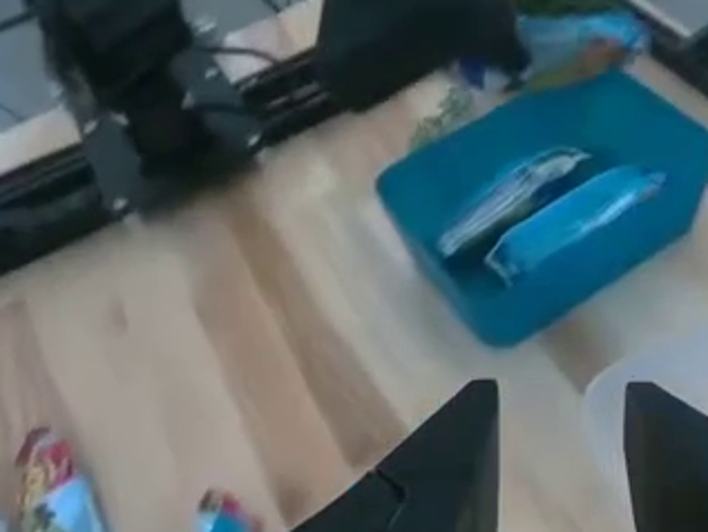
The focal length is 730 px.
In terms of distance from the camera, by what margin does the spot at x=14, y=253 exceed the spot at x=173, y=425 in millimetres? Digits only. -> 127
Which one's further back, the spot at x=369, y=217 or the spot at x=246, y=63? -> spot at x=246, y=63
What's the camera's distance to the spot at x=664, y=311 in millimetres? Digits only. -> 417
The spot at x=525, y=423: less than 190mm from camera? True or false? -> False
